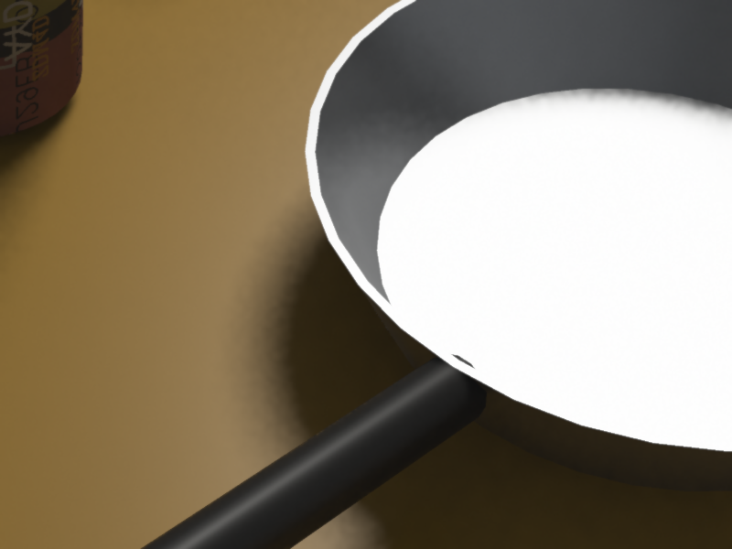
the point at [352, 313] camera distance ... 30 in.
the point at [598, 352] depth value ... 30 in.
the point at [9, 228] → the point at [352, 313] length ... 5 in.
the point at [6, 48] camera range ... 31 in.
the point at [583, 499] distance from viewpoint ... 28 in.
